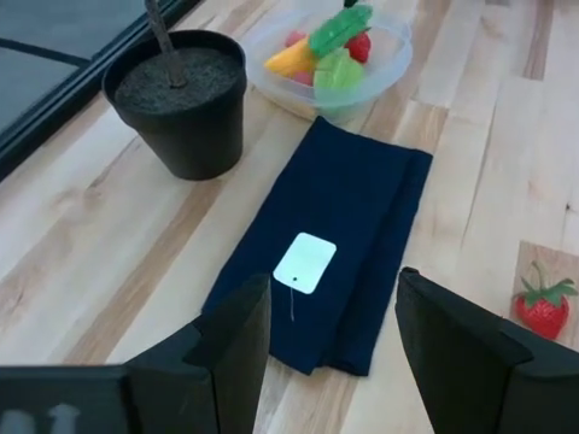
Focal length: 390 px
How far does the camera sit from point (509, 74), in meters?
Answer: 0.45 m
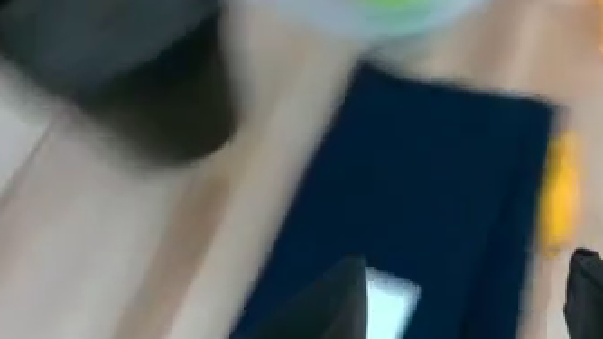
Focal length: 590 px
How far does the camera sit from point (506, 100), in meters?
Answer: 0.32 m
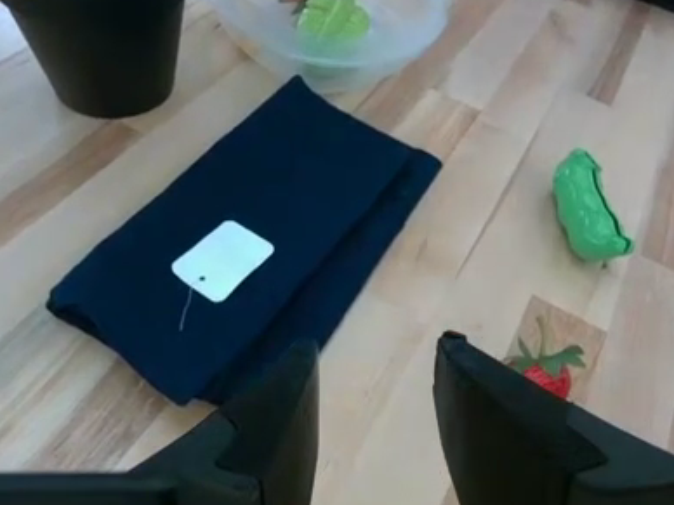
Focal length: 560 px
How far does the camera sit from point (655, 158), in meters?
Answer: 0.43 m
